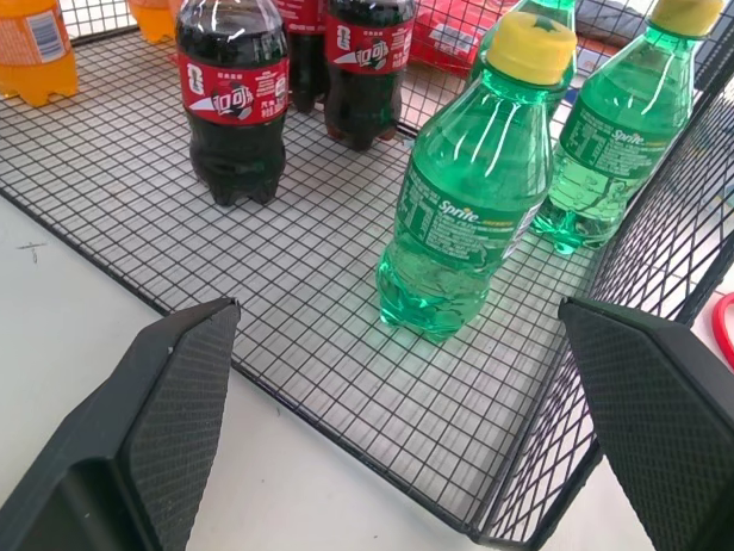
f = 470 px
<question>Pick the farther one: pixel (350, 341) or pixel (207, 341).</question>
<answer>pixel (350, 341)</answer>
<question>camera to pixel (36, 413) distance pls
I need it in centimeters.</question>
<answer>21.3</answer>
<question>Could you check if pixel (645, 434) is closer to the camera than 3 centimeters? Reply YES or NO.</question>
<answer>NO.</answer>
